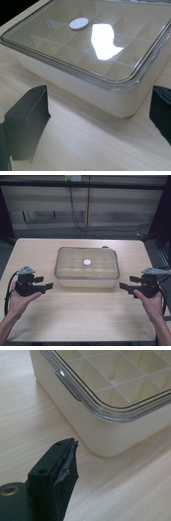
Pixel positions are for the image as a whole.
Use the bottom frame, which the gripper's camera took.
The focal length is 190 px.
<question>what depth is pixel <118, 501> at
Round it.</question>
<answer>Estimated at 8 inches.</answer>
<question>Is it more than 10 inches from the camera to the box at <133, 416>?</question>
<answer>No</answer>
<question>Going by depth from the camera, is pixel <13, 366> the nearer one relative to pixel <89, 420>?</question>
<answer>No</answer>
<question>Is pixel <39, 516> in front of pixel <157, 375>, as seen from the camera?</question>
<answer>Yes</answer>
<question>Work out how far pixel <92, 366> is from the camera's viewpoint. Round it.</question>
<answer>10 inches or so.</answer>
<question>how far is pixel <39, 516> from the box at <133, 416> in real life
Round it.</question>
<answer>About 4 inches, straight-line.</answer>
